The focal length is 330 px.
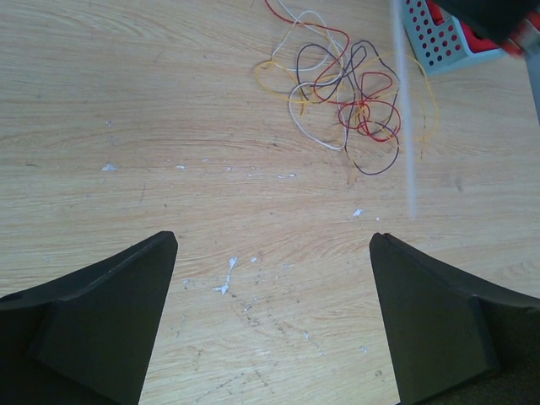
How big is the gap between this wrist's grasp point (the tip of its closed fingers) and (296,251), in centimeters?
24.1

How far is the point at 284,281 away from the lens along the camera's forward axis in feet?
1.22

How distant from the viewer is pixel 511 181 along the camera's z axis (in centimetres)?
60.8

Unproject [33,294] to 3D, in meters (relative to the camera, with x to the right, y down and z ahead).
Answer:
(-0.056, 0.021, 0.077)

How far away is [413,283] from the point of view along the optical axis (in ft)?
0.33

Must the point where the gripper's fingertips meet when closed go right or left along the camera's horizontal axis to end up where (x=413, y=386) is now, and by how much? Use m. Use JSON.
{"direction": "right", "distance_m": 0.051}

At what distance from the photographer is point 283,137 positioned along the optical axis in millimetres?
399

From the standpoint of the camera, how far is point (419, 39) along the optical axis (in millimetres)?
518

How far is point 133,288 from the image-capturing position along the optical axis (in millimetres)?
106

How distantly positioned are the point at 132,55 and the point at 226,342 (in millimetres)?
306

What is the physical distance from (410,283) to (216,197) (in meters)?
0.27

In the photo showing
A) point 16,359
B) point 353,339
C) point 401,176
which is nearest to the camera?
point 16,359

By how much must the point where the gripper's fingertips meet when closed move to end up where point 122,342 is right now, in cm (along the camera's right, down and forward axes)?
(-3.8, 2.4, -5.1)

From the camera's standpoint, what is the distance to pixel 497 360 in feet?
0.21

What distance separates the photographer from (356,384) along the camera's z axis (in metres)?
0.40

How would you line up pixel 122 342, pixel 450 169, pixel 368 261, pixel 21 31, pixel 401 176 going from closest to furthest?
pixel 122 342
pixel 21 31
pixel 368 261
pixel 401 176
pixel 450 169

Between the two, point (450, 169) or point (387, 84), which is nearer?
point (387, 84)

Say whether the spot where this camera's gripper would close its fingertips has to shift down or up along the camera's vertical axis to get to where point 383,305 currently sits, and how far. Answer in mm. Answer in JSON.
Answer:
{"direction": "down", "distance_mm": 23}

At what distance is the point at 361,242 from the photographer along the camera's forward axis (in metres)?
0.43

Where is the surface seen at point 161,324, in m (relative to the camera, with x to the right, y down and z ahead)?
(-0.102, 0.114, 0.308)

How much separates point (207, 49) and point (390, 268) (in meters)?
0.34

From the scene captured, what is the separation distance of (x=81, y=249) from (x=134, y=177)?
80 mm

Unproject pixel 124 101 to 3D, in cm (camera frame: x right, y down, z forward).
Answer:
(-14.4, -10.0, 32.3)

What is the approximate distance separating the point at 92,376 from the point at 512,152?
29.73 inches

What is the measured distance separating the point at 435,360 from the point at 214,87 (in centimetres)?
34.6

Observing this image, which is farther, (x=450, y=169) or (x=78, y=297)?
(x=450, y=169)

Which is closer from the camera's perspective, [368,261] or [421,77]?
[368,261]
